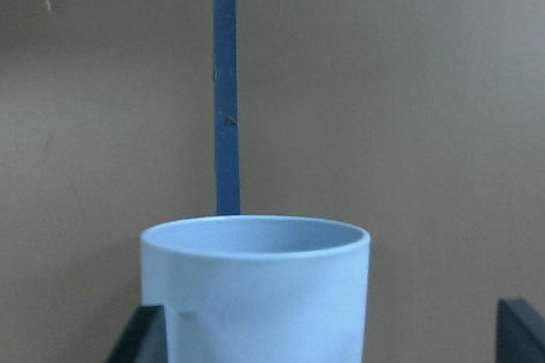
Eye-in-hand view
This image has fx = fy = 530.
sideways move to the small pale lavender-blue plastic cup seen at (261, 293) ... Left by 1.9 centimetres
